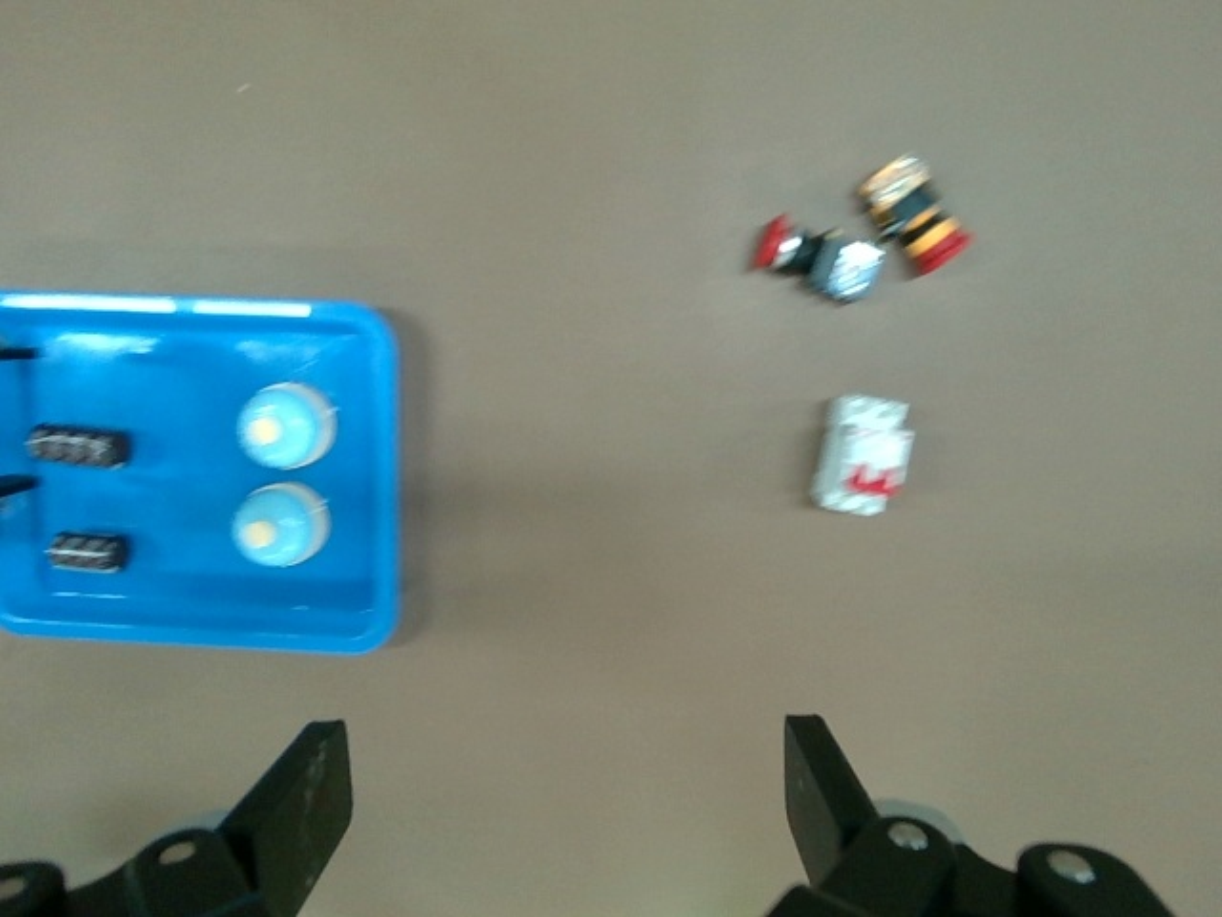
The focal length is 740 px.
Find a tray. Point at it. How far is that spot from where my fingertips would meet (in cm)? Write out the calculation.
Where the fingertips would meet: at (566, 730), depth ≈ 16.4 cm
Tray: at (191, 631), depth ≈ 56.4 cm
Forward = object depth − fingertip depth = 56.4 − 16.4 = 40.0 cm
Right of the fingertips ≈ -31.5 cm
Down from the fingertips ≈ 7.1 cm
Total distance = √(forward² + right² + down²) = √(40.0² + (-31.5)² + 7.1²) = 51.4 cm
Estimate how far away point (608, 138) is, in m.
0.524
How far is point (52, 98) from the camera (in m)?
0.542
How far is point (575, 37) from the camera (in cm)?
51.5
